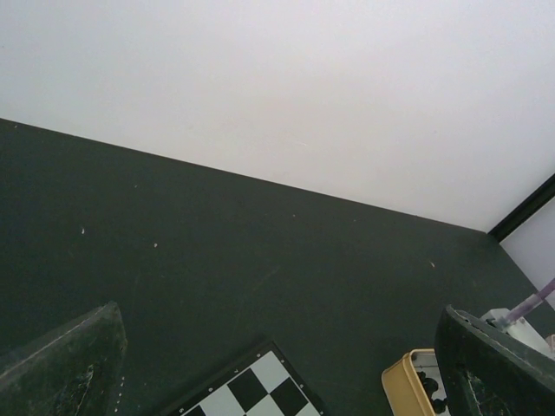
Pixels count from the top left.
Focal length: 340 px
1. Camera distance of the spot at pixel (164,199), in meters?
0.503 m
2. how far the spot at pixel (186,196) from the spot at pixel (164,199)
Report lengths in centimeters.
3.7 cm
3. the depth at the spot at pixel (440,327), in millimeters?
93 mm
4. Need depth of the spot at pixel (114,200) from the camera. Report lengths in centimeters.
46.4 cm
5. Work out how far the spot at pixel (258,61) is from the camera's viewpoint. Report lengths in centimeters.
51.7 cm
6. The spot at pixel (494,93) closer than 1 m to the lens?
yes
